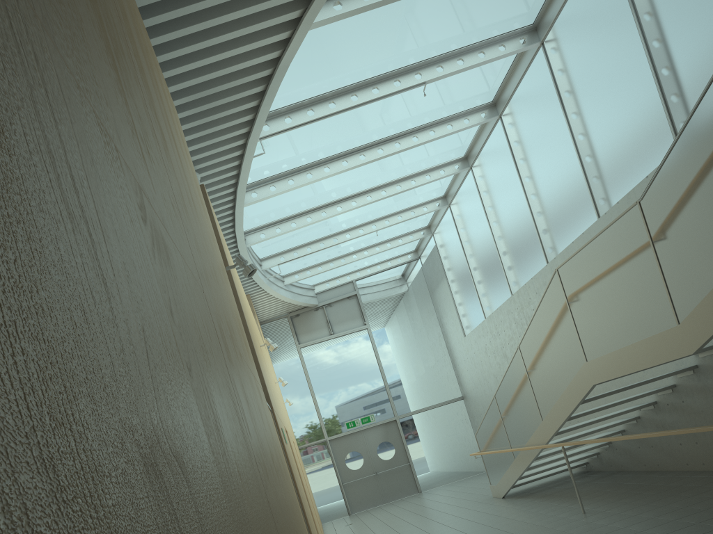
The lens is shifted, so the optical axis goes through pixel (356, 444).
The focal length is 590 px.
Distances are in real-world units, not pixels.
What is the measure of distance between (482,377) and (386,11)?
28.7 feet

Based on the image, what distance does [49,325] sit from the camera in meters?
0.45

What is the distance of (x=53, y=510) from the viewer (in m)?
0.36

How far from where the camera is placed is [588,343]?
589 centimetres

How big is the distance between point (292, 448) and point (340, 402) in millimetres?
8024

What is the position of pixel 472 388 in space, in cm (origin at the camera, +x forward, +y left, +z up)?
(1515, -297, 142)

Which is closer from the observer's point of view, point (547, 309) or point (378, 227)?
point (547, 309)

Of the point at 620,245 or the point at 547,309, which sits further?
the point at 547,309

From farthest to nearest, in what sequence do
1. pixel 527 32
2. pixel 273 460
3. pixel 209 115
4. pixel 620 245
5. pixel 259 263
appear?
pixel 259 263 → pixel 527 32 → pixel 209 115 → pixel 620 245 → pixel 273 460

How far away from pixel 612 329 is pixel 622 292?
1.37 ft

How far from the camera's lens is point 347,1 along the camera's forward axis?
588 centimetres

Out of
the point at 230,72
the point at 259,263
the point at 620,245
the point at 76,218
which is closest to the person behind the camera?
the point at 76,218

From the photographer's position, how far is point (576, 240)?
331 inches

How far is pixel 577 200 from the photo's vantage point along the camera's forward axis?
8.13 meters

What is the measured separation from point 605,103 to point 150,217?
24.9 ft

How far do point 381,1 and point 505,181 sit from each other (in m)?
4.74

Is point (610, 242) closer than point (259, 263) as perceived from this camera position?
Yes

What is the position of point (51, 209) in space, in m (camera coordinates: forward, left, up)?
(0.54, 0.28, 0.21)

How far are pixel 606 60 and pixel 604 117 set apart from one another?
1.89ft

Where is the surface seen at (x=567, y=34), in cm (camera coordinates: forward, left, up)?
(726, -259, 503)

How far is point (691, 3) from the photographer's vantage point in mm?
5416

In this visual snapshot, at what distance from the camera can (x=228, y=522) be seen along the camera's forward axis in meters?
0.97

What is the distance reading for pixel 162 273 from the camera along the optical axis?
3.62 ft
